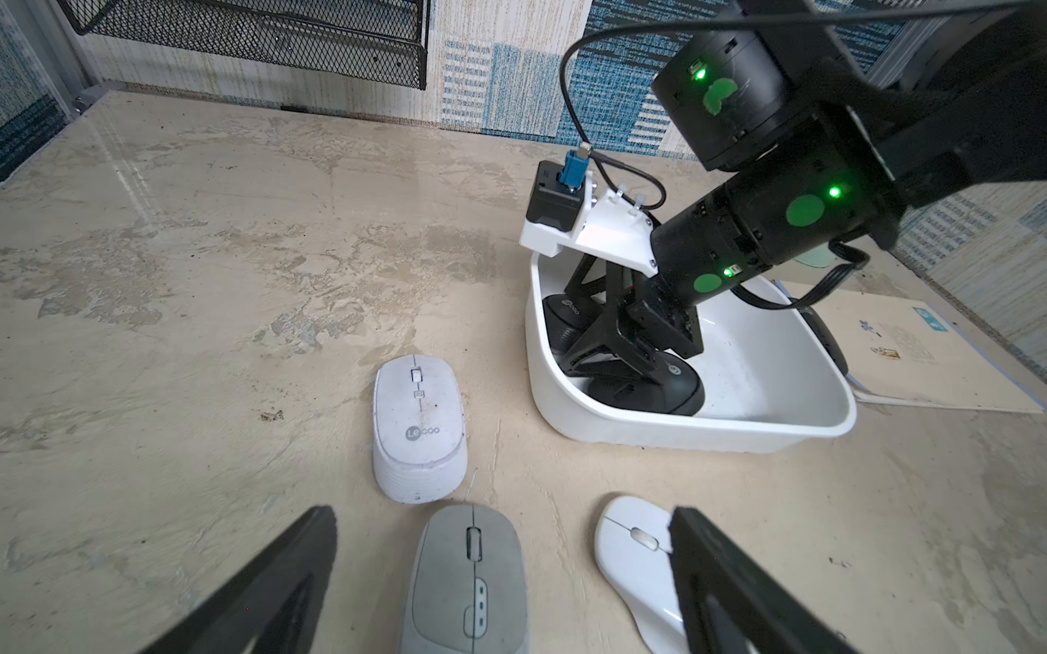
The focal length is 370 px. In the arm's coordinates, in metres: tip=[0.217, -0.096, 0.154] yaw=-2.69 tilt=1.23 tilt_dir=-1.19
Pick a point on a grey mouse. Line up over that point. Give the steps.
Grey mouse: at (468, 579)
Spot straight below the gripper: (460, 596)
Offset right in the image ≈ 0.003 m
Offset up in the image ≈ 0.007 m
Image right, in the arm's axes = (cos(yaw), sin(yaw)) = (cos(-2.69), sin(-2.69)) = (-0.900, -0.436)
Image up, in the arm's axes = (-sin(yaw), cos(yaw)) = (0.436, -0.900)
Move = offset right × image right + offset up × image up = 0.003 × (-0.900, -0.436) + 0.007 × (0.436, -0.900) = (0.000, -0.008) m
Goal = tip + move = (0.217, -0.096) + (0.000, -0.008) = (0.217, -0.104) m
Distance to move = √(0.000² + (-0.008)²) = 0.008 m
Already lined up (within 0.02 m)? 0.008 < 0.02, so yes
